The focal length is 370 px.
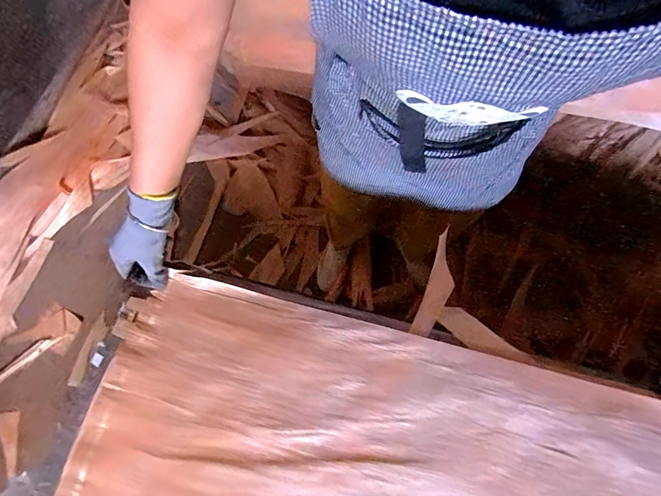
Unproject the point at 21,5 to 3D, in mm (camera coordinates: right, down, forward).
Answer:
(-1059, -832, 1261)

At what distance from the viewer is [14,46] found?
1275 mm

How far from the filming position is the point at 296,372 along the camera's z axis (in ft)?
1.599

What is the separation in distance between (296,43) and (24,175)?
3.897 ft

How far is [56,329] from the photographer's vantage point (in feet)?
4.225

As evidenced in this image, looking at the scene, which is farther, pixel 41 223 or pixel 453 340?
pixel 41 223

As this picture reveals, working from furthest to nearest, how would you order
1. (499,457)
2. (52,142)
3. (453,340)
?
(52,142)
(453,340)
(499,457)

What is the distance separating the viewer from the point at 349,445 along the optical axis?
0.448 m

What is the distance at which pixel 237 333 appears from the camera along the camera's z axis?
0.505m

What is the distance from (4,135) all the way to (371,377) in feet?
5.236

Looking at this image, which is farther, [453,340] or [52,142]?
[52,142]

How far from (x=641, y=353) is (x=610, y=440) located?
0.517 meters

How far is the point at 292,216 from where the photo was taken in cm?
134.4

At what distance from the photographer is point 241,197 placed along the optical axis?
1387mm

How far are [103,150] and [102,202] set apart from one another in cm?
19.9

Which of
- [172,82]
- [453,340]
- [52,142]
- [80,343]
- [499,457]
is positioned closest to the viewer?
[172,82]

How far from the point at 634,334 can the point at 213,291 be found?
0.946m

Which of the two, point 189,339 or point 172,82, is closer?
point 172,82

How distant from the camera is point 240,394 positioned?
470 millimetres

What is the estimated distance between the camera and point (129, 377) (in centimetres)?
46.5

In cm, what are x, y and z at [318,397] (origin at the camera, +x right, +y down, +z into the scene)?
(-1.6, 19.1, 47.0)

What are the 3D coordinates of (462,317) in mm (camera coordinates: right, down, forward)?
(188, 100, 525)

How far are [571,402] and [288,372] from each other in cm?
37.3
